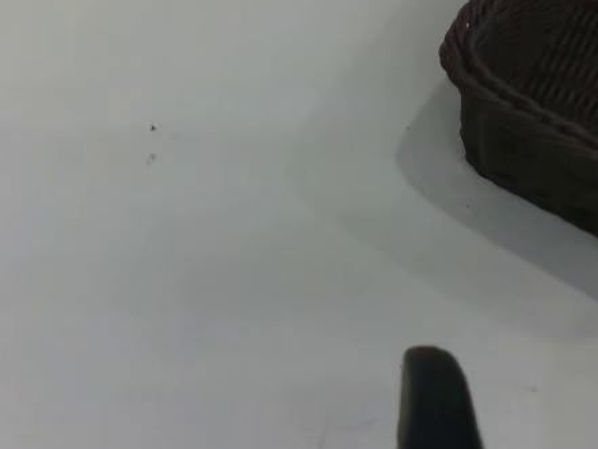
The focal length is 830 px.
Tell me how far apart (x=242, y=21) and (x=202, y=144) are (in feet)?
0.32

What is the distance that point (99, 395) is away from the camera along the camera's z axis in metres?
0.43

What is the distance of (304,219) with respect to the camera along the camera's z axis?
474 millimetres

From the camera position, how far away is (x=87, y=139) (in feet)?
1.64

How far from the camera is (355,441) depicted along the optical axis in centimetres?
41.7

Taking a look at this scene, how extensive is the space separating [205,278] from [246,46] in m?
0.16

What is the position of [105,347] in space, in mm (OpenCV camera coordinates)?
(-102, 65, 440)

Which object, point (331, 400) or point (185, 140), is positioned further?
point (185, 140)

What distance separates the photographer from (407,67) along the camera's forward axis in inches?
20.58

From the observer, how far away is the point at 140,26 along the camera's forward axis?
0.54 m

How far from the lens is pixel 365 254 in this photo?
464mm

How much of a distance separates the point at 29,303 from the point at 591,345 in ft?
0.98

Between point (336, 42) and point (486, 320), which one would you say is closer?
point (486, 320)

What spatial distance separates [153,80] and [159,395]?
7.90 inches

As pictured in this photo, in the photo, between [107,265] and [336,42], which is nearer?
[107,265]

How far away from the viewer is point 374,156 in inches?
19.41

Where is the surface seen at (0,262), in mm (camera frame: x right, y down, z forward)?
(-166, 21, 463)

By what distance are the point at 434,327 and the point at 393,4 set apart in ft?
0.73

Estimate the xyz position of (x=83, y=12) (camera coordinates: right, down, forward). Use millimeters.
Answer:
(-141, -139, 543)

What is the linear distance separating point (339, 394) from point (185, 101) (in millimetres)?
205

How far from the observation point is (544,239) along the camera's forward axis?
1.535 feet
